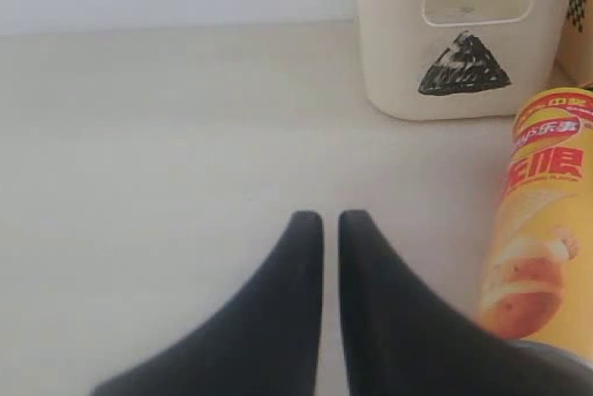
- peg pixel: Not found
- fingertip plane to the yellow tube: 13.5cm
